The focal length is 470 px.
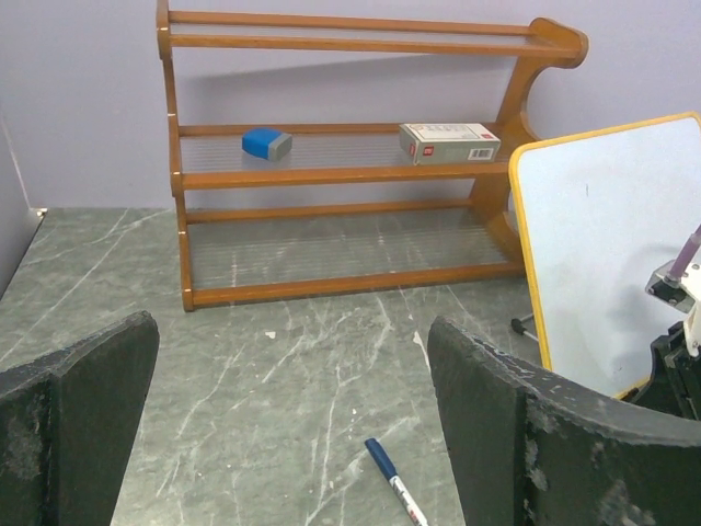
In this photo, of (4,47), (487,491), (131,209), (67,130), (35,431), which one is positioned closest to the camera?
(35,431)

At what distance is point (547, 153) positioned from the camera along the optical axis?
47.1 centimetres

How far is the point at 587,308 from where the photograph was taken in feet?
1.627

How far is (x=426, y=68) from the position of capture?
679 millimetres

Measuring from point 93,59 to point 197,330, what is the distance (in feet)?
1.226

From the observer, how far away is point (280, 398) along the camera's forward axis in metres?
0.491

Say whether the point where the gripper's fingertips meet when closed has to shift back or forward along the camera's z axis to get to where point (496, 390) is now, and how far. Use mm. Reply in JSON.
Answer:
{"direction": "back", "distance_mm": 53}

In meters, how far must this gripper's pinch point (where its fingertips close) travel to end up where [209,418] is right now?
0.362

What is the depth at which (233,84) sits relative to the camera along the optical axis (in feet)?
2.101

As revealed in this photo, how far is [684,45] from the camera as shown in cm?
72.7

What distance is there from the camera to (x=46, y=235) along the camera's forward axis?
634mm

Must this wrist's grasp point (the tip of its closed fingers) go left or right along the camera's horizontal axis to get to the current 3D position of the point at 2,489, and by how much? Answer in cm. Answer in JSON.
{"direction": "left", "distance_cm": 3.6}

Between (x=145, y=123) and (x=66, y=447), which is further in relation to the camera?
(x=145, y=123)

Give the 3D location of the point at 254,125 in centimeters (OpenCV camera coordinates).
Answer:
(-13.0, -18.5, 62.9)

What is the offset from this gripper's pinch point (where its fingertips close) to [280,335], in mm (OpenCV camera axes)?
(-64, 68, 408)

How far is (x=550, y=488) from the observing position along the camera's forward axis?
0.075 metres

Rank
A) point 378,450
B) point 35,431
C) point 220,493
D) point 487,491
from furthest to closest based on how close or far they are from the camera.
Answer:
point 378,450
point 220,493
point 487,491
point 35,431

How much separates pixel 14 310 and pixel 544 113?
78.8 cm

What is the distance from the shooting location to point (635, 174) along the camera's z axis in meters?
0.525

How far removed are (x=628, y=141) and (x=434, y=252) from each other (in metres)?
0.289

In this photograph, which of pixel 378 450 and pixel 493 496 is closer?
pixel 493 496

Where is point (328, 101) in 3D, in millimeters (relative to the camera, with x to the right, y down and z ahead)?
(-34, -232, 680)

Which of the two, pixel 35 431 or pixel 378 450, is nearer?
pixel 35 431

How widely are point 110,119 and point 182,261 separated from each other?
24.0 cm

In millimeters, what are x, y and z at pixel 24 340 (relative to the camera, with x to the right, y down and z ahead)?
(-364, 86, 494)

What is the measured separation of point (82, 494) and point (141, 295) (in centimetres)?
52.0

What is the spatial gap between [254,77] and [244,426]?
456 mm
